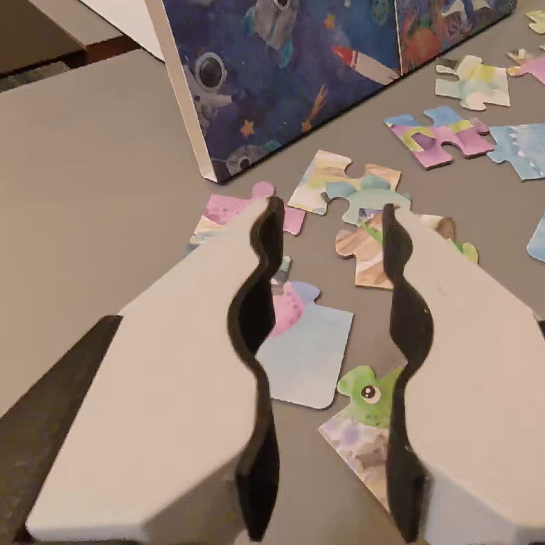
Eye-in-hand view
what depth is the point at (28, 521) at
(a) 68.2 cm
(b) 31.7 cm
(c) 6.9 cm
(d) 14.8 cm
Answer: (c) 6.9 cm
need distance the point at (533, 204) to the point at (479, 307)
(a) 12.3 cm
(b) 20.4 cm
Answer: (b) 20.4 cm
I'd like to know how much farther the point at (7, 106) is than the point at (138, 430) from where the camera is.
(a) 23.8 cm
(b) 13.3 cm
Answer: (a) 23.8 cm
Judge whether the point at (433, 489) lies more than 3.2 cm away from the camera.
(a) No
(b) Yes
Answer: (b) Yes
